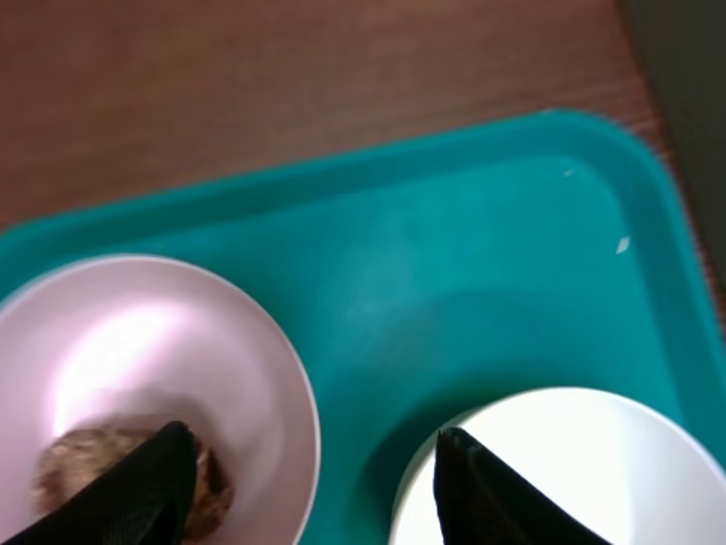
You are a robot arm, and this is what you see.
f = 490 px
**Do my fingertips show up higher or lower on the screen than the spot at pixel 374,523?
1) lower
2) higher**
2)

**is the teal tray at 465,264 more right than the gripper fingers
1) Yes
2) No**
1)

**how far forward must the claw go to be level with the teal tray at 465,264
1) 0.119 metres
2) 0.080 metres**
1)

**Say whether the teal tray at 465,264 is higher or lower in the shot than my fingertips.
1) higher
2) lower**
1)

